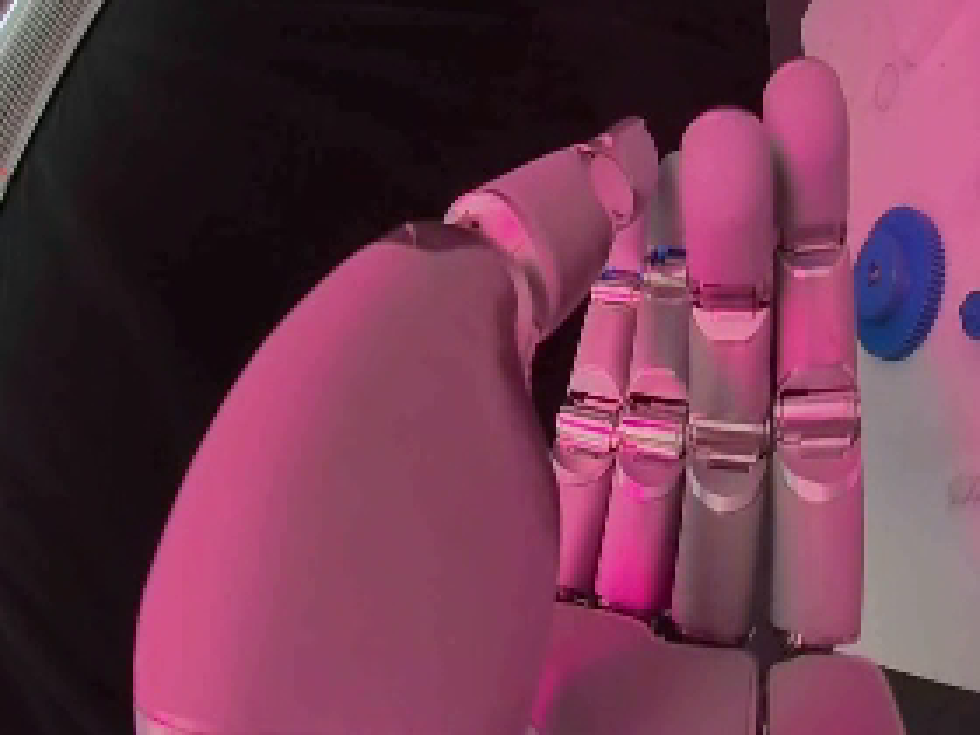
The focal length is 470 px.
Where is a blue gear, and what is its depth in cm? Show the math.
Pixel: (897, 285)
Endpoints: (899, 208), (899, 358)
Size in the image = 358 - 208 = 150 px
Real size ≈ 5.8 cm
Distance from the camera = focal length * real size / size in the image = 470 * 5.8 / 150 = 18.2 cm
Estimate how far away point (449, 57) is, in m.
0.762
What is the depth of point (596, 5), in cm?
78.6
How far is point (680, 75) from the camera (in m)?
0.736
